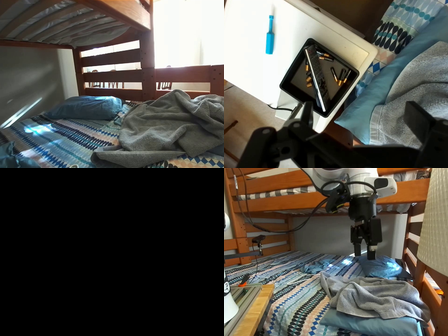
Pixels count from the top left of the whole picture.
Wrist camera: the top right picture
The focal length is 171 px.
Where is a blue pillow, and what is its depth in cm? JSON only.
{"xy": [366, 100], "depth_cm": 49.5}
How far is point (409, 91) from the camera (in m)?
0.458
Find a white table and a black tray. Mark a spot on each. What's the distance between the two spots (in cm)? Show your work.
White table: at (245, 56), depth: about 55.9 cm
Black tray: at (294, 70), depth: about 50.7 cm
Difference across the image: about 17.7 cm
Depth difference = 55.9 - 50.7 = 5.2 cm
Straight-line distance = sqrt(difference across the image^2 + depth difference^2) = sqrt(17.7^2 + 5.2^2) = 18.4 cm
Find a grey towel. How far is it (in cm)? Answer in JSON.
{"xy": [440, 79], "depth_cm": 41.9}
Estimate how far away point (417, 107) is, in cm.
14.0
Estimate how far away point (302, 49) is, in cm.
46.6
